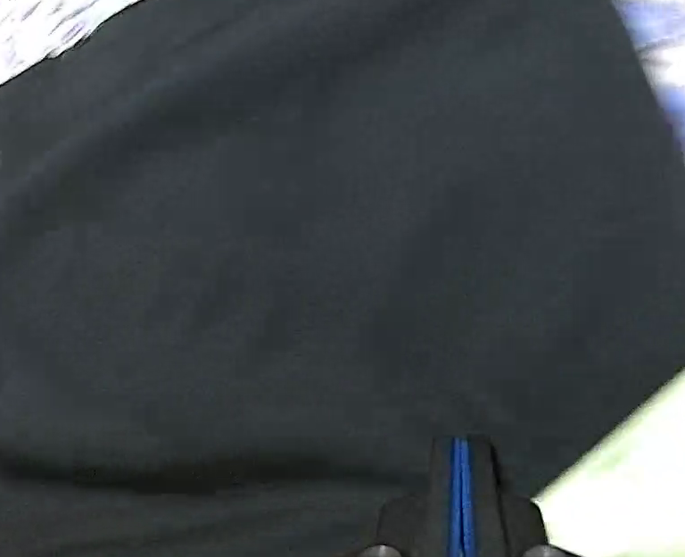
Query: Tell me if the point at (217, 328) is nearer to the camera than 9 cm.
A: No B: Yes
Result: A
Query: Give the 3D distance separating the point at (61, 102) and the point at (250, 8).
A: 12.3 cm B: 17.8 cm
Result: A
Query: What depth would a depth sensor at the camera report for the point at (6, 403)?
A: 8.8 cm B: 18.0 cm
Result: B
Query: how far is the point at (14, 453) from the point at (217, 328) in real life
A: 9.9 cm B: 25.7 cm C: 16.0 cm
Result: A
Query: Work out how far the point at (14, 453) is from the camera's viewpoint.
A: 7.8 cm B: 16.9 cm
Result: B
